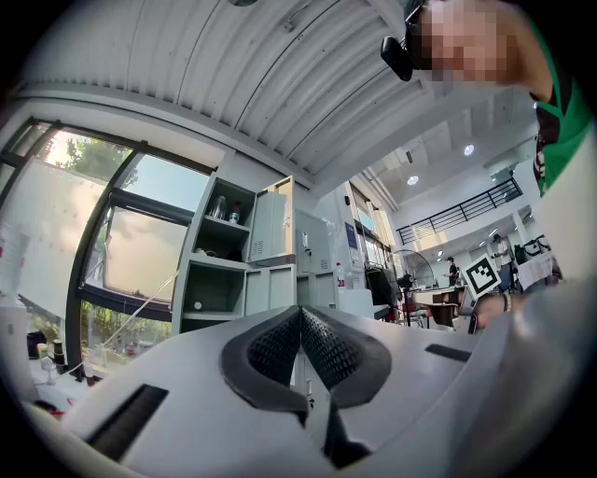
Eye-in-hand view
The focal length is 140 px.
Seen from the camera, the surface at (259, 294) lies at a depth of 543 mm.
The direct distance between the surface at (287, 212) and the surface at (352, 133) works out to 1549 mm.
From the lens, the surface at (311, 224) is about 1038 mm away.
